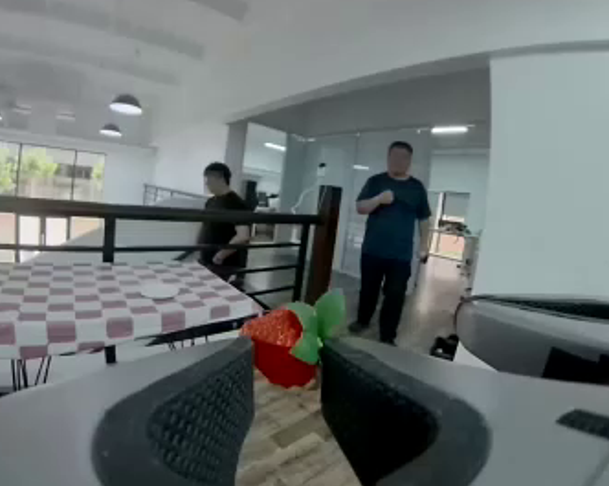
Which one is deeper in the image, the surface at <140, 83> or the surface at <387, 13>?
The surface at <140, 83>
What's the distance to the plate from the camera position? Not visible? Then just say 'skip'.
0.96m
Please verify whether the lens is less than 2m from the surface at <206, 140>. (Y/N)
N
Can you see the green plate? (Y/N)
N
